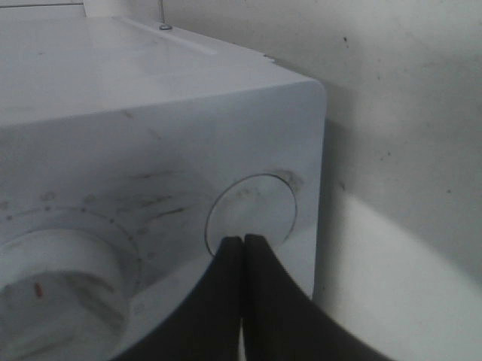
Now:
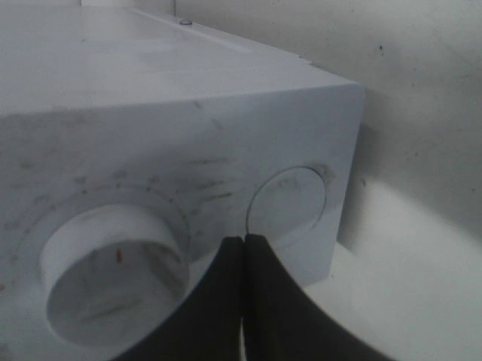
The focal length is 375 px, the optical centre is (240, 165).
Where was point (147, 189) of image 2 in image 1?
[81, 210]
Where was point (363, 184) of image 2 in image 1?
[342, 188]
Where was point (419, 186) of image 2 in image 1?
[395, 188]
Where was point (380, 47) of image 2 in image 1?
[344, 39]
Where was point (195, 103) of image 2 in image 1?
[125, 113]
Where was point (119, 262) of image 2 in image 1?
[42, 295]
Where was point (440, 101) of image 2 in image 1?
[408, 93]
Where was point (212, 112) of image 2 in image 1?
[146, 122]
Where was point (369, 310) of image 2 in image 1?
[360, 323]
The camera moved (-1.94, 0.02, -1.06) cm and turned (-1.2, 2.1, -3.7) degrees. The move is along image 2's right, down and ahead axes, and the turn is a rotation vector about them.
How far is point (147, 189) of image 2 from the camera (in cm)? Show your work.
Same point in image 1: (81, 210)
Lens distortion: small
Without the rotation = (81, 210) rotated by (1.2, -2.1, 3.7) degrees = (62, 192)
Disparity in x = 62 − 147 = -85 px
Pixels from centre = 62 − 240 = -178 px
Depth = (focal length × move right − pixels from centre × move ahead) ÷ disparity = (375 × (-1.94) − (-178) × (-1.06)) ÷ (-85) = (-727.5 − 188.68) ÷ (-85) = -916.18 ÷ (-85) = 10.8 cm
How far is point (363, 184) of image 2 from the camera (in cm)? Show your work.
Same point in image 1: (342, 188)
Lens distortion: small
Without the rotation = (342, 188) rotated by (1.2, -2.1, 3.7) degrees = (326, 186)
Disparity in x = 326 − 363 = -37 px
Pixels from centre = 326 − 240 = 86 px
Depth = (focal length × move right − pixels from centre × move ahead) ÷ disparity = (375 × (-1.94) − 86 × (-1.06)) ÷ (-37) = (-727.5 − (-91.16)) ÷ (-37) = -636.34 ÷ (-37) = 17.2 cm
